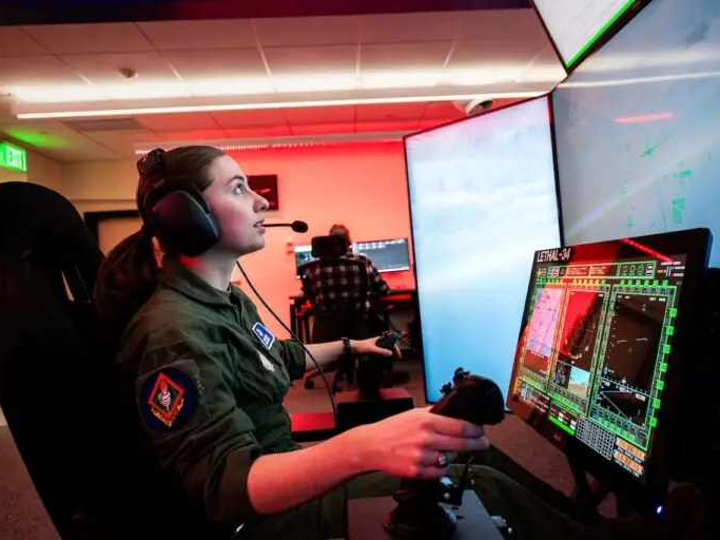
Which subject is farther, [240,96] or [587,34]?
[240,96]

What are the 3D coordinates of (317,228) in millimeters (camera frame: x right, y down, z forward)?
(-550, -544, 6172)

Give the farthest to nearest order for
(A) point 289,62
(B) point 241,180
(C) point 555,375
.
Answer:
1. (A) point 289,62
2. (B) point 241,180
3. (C) point 555,375

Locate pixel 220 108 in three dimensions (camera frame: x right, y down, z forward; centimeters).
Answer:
(-131, -153, 447)

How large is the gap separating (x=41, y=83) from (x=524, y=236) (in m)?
4.38

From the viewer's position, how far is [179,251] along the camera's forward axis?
103 centimetres

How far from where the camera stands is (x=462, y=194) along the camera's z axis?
5.17 feet

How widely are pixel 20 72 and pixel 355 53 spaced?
2.65 m

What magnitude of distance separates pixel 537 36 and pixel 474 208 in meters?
2.87

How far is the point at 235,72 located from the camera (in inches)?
160

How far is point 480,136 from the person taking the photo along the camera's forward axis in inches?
60.0

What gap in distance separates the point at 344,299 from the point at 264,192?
99.8 inches

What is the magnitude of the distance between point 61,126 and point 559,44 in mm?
5193

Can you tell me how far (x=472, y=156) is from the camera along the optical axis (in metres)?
1.55

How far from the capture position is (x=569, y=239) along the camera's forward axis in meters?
1.38

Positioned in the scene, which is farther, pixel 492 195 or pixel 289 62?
pixel 289 62

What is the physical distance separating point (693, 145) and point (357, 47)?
3.27 metres

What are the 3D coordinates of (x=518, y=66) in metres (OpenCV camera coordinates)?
(1.46, -1.87, 4.30)

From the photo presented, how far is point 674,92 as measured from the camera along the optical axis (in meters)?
0.92

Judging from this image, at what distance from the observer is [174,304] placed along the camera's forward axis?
0.87m

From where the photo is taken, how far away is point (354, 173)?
20.3 feet

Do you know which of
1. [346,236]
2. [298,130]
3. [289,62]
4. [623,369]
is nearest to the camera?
[623,369]

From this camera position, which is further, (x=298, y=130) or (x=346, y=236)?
(x=298, y=130)
